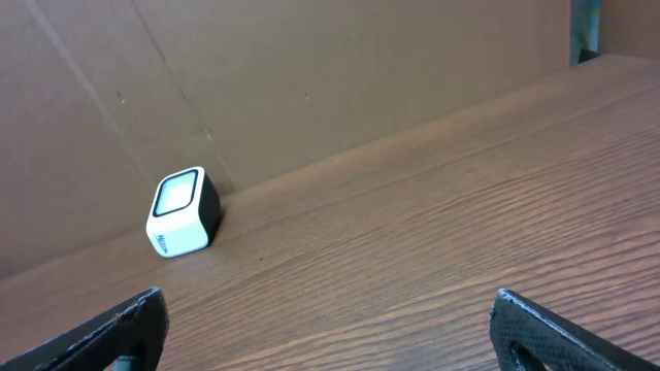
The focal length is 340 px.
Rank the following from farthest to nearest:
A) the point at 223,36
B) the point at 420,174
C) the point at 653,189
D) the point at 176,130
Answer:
the point at 176,130 > the point at 223,36 > the point at 420,174 > the point at 653,189

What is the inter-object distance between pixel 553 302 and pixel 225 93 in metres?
0.54

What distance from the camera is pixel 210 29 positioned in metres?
0.53

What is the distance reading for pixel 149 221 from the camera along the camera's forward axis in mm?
507

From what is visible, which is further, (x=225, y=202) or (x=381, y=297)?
(x=225, y=202)

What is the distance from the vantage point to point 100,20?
0.51m

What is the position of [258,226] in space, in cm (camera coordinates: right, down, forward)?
(-10.5, 6.4, 51.1)

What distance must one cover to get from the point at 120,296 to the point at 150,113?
30.2 cm

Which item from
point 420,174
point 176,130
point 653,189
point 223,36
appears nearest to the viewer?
point 653,189

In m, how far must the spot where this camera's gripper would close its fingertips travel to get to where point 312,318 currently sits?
0.25

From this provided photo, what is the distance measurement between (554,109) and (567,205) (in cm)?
23.9

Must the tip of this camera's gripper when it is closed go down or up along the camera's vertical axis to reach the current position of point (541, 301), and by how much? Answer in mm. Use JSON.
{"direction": "down", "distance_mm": 58}

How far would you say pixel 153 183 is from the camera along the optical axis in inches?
25.09

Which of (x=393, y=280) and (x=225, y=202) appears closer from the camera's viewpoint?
(x=393, y=280)

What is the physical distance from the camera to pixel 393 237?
38.6 centimetres

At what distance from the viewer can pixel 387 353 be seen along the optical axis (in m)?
0.27

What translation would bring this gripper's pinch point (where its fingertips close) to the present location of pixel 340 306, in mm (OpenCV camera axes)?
(14, 85, 232)

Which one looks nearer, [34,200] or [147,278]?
[147,278]

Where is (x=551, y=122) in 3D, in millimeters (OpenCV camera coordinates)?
(325, -90, 480)

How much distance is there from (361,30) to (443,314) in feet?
1.49

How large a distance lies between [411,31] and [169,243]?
516mm

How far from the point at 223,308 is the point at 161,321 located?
0.32m

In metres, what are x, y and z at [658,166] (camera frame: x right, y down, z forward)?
(0.339, -0.018, 0.340)

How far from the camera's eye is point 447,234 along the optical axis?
0.36m

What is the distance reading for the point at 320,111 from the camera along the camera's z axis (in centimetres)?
60.5

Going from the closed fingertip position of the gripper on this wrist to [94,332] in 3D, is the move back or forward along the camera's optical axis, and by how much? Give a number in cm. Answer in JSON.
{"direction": "back", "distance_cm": 2.6}

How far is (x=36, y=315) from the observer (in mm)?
509
